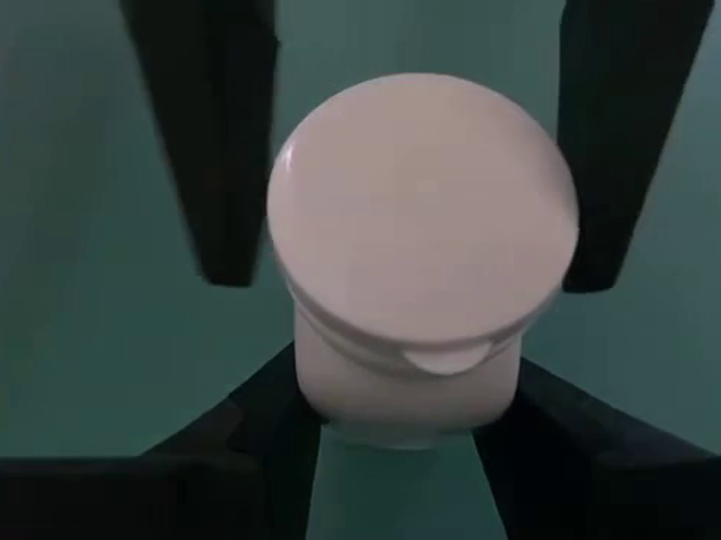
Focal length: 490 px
[request] hey which is further back, the point at (101, 395) or the point at (398, 32)
Answer in JSON.
[reply] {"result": "point at (398, 32)"}
[request] How far into the scene is the point at (640, 287), counting from the camera? Give it in cm. Round it. Answer in JSON.
[reply] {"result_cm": 14}
[request] how far away is the point at (81, 416) from the camera in this shot
Give it in cm. Round it. Answer in JSON.
[reply] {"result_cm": 15}
[request] So how far away from us is the point at (625, 209) in this picture? Give it in cm. Round it. Answer in JSON.
[reply] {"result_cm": 6}
